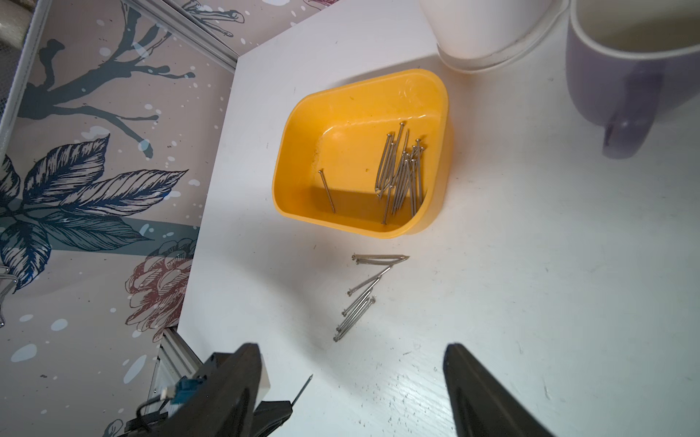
> the mug at x=613, y=66 less than 0.38 m from the end effector fingertips
Yes or no?
yes
